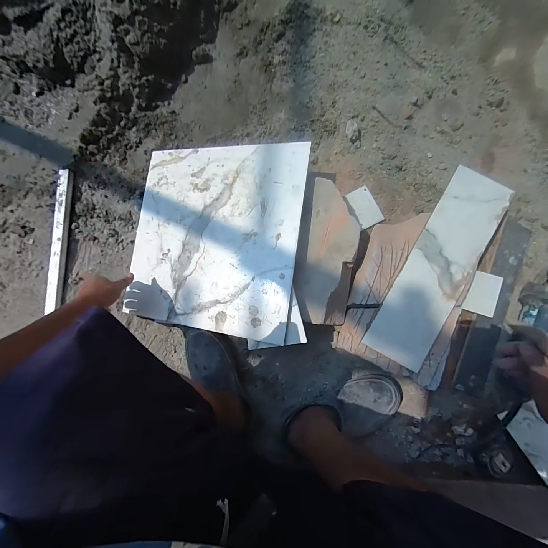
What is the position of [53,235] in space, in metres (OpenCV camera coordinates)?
(-0.531, -0.092, 0.620)

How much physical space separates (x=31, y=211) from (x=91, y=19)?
47.4cm

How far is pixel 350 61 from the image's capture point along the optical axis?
628mm

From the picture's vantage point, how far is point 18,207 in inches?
25.37

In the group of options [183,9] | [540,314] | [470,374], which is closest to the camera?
[540,314]

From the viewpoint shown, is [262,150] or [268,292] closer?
[268,292]

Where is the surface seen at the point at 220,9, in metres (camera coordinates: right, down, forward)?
(-0.136, -0.676, 0.657)

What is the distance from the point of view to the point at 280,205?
51.1cm

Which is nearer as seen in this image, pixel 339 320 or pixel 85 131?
pixel 339 320

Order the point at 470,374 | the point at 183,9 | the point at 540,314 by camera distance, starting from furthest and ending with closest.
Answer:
the point at 183,9 > the point at 470,374 > the point at 540,314

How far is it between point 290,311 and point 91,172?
2.003 ft

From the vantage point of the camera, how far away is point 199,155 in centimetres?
59.5

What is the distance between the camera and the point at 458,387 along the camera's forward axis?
0.546m

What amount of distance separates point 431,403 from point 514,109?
69.8cm

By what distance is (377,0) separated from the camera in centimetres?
62.2

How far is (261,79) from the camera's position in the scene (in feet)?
2.110

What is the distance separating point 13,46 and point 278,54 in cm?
64.3

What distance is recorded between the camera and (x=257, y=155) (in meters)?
0.550

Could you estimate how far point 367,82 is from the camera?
0.624m

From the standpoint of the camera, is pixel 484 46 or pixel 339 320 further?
pixel 484 46

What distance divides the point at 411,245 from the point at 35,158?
94.4cm

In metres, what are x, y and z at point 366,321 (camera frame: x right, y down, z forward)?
(0.188, 0.096, 0.523)

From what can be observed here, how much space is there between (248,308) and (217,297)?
7.5 cm
